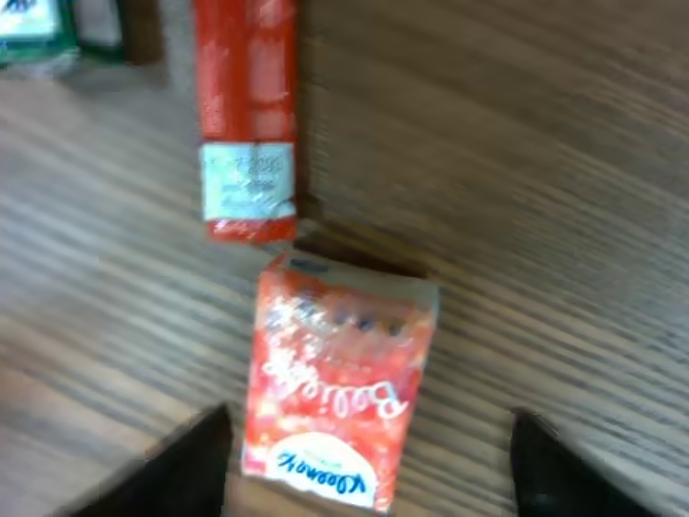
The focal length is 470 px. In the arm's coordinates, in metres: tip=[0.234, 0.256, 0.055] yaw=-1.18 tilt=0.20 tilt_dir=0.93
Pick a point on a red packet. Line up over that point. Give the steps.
Red packet: pixel (339, 379)
Going straight down, the gripper lands at: (383, 351)
Offset right in the image ≈ -0.013 m
Offset up in the image ≈ -0.010 m
Image right, in the arm's axes = (cos(yaw), sin(yaw)) = (cos(-1.18), sin(-1.18)) = (0.381, -0.925)
Image up, in the arm's axes = (-sin(yaw), cos(yaw)) = (0.925, 0.381)
Move = offset right * image right + offset up * image up = -0.013 * (0.381, -0.925) + (-0.010) * (0.925, 0.381) = (-0.014, 0.008) m
Target = tip + move = (0.234, 0.256) + (-0.014, 0.008) = (0.220, 0.264) m
Length of the move = sqrt((-0.014)^2 + 0.008^2) = 0.016 m
Lined up already (within 0.02 m)? 0.016 < 0.02, so yes
